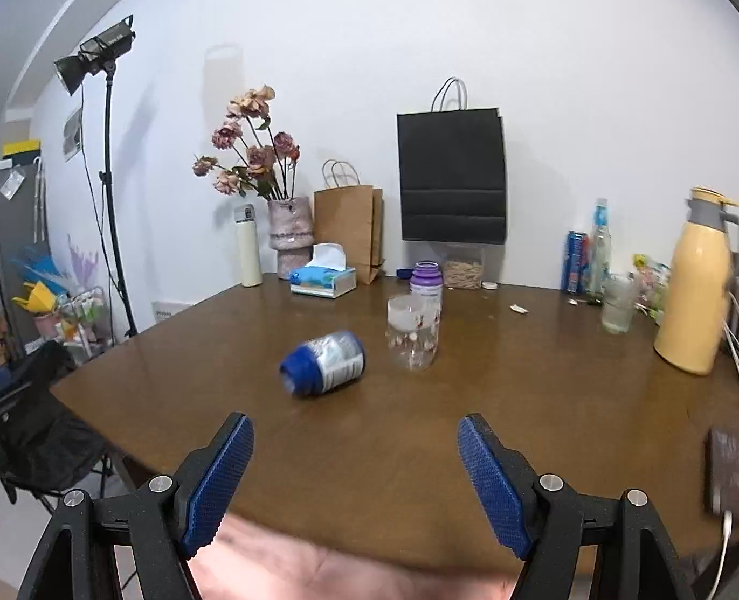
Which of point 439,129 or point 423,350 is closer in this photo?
point 423,350

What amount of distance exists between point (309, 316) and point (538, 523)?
2.066ft

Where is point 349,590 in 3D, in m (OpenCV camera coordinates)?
(-0.013, 0.228, 0.186)

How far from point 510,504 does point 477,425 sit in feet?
0.116

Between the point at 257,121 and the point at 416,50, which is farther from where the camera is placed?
the point at 257,121

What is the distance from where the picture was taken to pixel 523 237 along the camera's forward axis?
820mm

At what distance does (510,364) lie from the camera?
1.478 feet

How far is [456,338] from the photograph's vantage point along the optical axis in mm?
542

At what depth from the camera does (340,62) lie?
0.806 m

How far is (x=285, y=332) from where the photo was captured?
0.588 meters

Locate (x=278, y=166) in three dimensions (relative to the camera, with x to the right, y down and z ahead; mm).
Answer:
(-246, -375, 843)

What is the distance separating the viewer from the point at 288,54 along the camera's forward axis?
83.6 cm

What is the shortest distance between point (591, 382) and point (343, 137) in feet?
2.839

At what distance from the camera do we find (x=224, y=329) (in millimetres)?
610

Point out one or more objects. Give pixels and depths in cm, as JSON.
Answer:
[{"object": "toppled bottle", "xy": [325, 363], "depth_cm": 37.8}, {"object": "cup", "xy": [413, 332], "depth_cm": 42.4}]

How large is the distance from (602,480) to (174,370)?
59.1cm

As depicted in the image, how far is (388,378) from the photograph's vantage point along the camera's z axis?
429 millimetres
